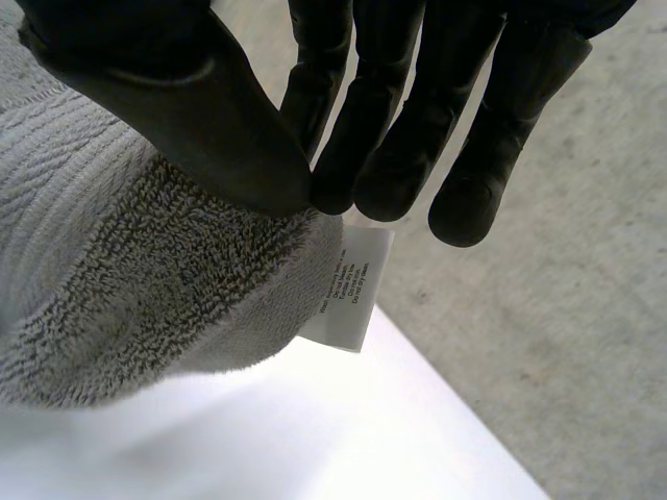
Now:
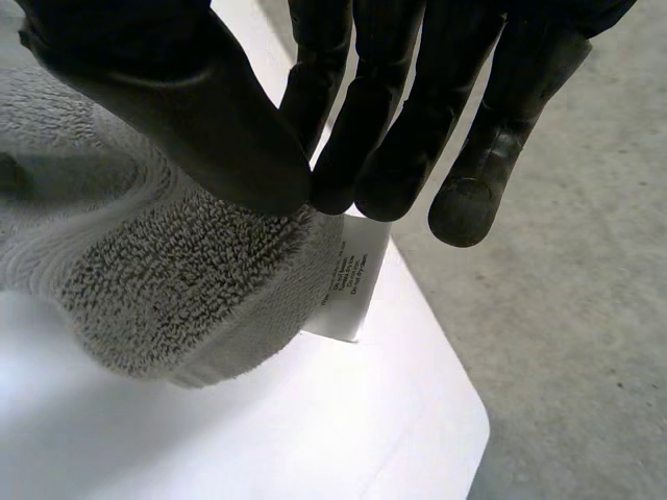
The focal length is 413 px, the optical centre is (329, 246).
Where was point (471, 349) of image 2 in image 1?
[539, 459]
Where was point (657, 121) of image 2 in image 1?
[651, 191]
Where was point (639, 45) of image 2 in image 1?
[607, 129]
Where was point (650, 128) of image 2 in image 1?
[647, 198]
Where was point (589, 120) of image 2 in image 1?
[585, 201]
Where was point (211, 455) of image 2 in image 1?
out of view
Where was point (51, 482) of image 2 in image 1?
out of view
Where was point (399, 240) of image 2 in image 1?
[428, 352]
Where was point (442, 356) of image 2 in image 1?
[512, 477]
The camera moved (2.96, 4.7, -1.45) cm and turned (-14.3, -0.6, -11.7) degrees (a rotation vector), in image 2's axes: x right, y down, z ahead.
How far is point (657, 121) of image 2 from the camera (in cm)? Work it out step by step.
Match in image 1: (651, 191)
Lens distortion: small
With the camera's turn undone = (651, 191) rotated by (14.3, 0.6, 11.7) degrees = (689, 153)
Parallax in x = 689 - 657 = 32 px
Pixels from centre = 689 - 329 = 360 px
Depth = (focal length × move right - pixels from centre × move ahead) / parallax = (413 × 2.96 - 360 × (-1.45)) / 32 = (1222.48 - (-522)) / 32 = 1744.48 / 32 = 54.5 cm
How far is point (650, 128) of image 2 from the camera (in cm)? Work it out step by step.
Match in image 1: (647, 198)
Lens distortion: small
With the camera's turn undone = (647, 198) rotated by (14.3, 0.6, 11.7) degrees = (682, 160)
Parallax in x = 682 - 650 = 32 px
Pixels from centre = 682 - 329 = 353 px
Depth = (focal length × move right - pixels from centre × move ahead) / parallax = (413 × 2.96 - 353 × (-1.45)) / 32 = (1222.48 - (-511.85)) / 32 = 1734.33 / 32 = 54.2 cm
